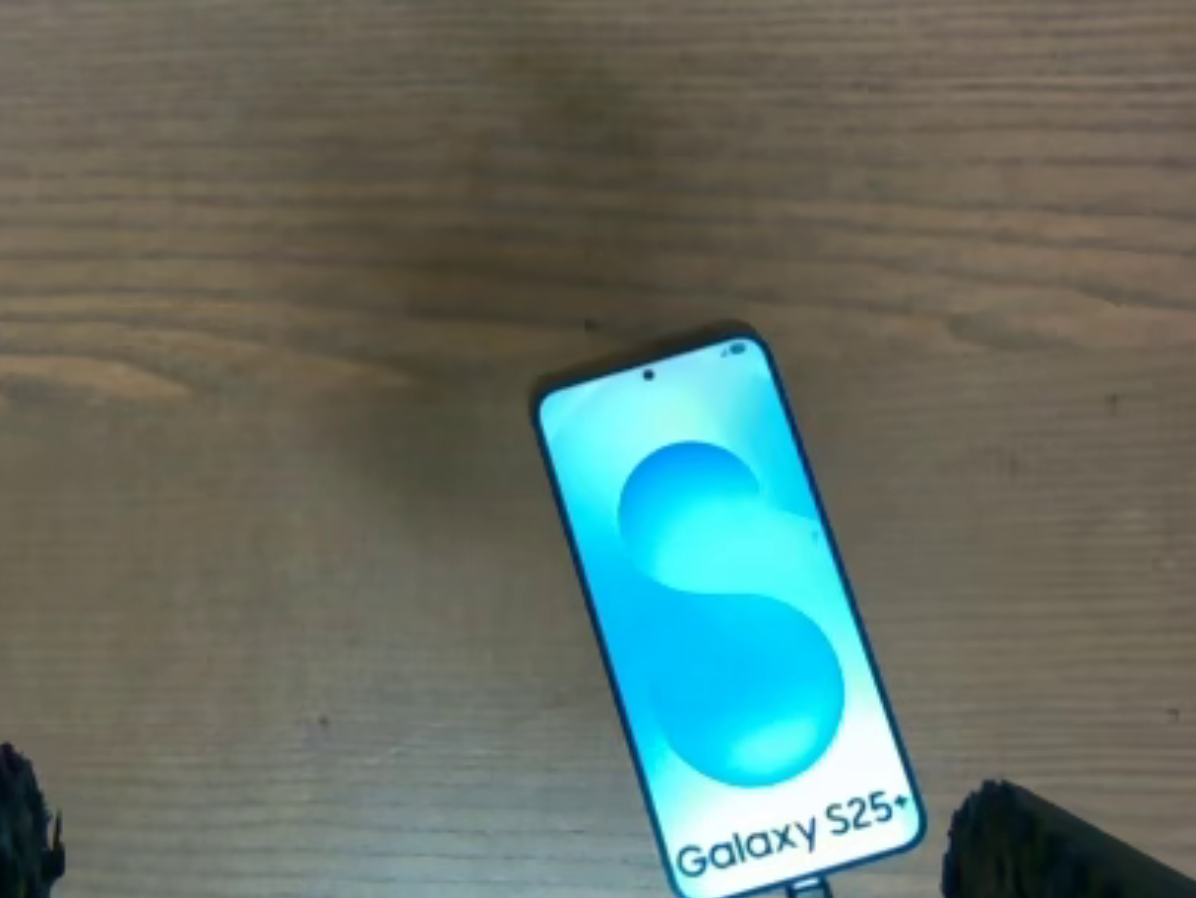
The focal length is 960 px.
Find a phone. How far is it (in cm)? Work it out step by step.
Pixel: (775, 778)
Edges: (604, 651), (844, 577)
Size in pixels = √((844 - 604)² + (651 - 577)²) = 251 px
Actual size ≈ 7.4 cm
Depth = focal length × actual size / size in pixels = 960 × 7.4 / 251 = 28.3 cm
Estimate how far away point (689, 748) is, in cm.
27.6
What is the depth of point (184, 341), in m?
0.312
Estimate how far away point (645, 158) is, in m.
0.316
